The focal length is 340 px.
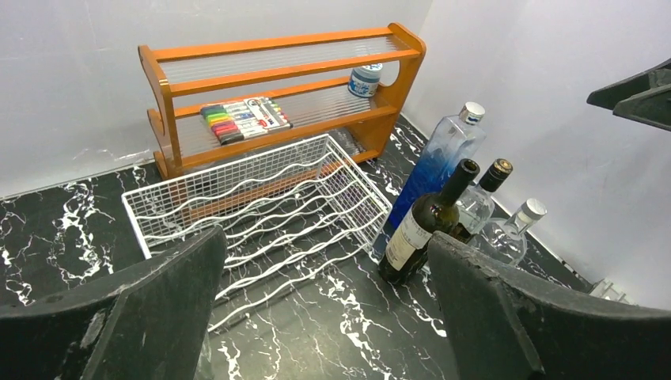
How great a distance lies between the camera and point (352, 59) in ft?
1.922

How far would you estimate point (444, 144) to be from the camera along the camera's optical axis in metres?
0.566

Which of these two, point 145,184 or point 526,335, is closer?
point 526,335

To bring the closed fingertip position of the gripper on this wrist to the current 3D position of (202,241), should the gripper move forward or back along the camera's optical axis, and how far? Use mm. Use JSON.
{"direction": "back", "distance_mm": 23}

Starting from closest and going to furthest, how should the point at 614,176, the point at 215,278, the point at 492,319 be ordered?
the point at 492,319, the point at 215,278, the point at 614,176

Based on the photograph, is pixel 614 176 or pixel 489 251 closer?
pixel 489 251

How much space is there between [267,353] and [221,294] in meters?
0.118

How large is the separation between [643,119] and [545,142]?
1.695 feet

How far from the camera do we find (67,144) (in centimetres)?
62.4

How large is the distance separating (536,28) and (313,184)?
0.584m

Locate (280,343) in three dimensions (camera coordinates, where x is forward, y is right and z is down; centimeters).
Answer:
(54.0, -7.7, 23.9)

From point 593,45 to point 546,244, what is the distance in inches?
17.85

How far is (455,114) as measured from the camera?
3.098 ft

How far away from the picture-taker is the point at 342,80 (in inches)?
30.88

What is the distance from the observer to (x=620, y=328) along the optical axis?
0.050 m

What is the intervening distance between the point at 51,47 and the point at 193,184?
0.292m

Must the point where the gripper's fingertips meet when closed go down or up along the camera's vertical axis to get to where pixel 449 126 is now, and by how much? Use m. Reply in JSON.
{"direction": "up", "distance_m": 0.126}

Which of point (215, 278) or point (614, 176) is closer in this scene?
point (215, 278)

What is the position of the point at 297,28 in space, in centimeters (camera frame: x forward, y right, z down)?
(74.0, -7.0, -35.7)

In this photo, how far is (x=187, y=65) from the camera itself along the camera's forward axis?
1.587ft

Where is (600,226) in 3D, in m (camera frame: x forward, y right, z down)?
(0.736, 0.590, 0.071)

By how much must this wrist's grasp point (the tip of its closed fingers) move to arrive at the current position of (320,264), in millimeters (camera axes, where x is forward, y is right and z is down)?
(498, -14, 116)

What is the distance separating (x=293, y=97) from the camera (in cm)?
71.8

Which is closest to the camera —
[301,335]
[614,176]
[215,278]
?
[215,278]

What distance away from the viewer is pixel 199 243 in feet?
0.402

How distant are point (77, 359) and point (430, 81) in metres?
1.040

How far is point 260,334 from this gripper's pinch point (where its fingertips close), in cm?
45.8
